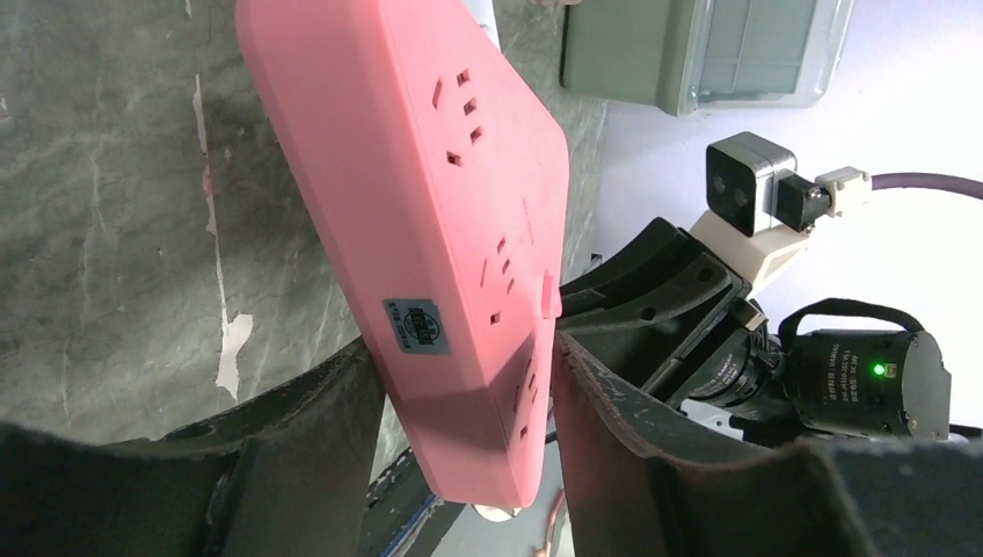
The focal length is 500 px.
- how far left or right do the fingers have to go to be in line with the plug at (430,197)
Use centimeters.
- Left by 0.5cm.
- How far does the plug at (430,197) lie from the point of view of this shot, in centimeters?
- 9.1cm.
